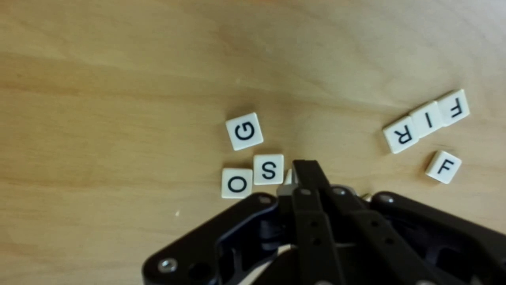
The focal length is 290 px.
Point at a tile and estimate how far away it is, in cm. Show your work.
Location: (243, 126)
Edge pixels: (229, 136), (259, 127)
Size in the image = sqrt((259 - 229)^2 + (136 - 127)^2) = 31 px
Real size: about 1.9 cm
Depth = focal length * real size / size in the image = 290 * 1.9 / 31 = 17.8 cm
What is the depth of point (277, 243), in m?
0.125
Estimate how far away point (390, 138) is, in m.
0.186
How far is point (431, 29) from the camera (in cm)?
17.5
